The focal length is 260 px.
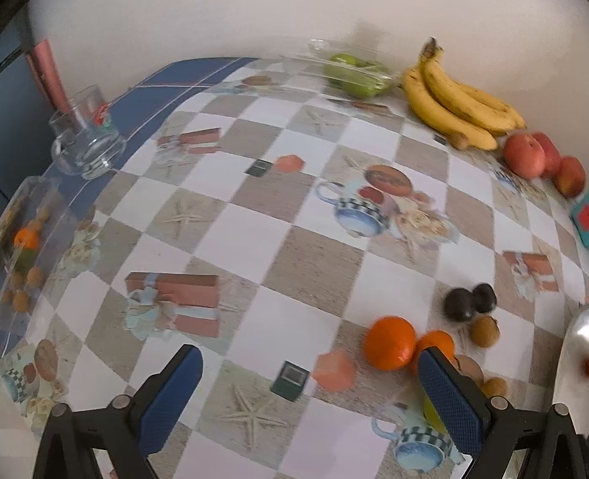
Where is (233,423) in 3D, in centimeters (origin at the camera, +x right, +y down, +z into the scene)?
(-4.4, 12.4, 14.1)

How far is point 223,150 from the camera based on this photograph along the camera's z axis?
0.28 metres

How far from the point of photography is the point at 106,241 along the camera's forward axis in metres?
0.22

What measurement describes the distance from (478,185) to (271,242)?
0.839 ft

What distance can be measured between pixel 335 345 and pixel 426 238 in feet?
0.42

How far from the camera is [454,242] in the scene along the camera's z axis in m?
0.21

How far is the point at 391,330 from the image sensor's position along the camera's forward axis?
145 millimetres

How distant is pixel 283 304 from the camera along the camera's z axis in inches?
7.35

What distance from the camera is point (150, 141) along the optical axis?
0.30 m

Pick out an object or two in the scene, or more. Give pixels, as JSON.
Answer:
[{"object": "clear tray", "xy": [17, 244]}, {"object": "glass mug", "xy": [86, 142]}]

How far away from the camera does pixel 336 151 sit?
10.76 inches

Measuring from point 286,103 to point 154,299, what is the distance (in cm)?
29.0

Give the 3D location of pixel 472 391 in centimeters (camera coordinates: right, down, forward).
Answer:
(6.1, 5.0, 6.2)

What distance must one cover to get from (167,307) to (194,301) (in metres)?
0.03

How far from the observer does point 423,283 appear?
0.19 m

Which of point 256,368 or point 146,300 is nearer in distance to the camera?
point 256,368

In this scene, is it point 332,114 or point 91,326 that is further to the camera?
point 332,114

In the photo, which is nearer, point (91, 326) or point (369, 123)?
point (91, 326)
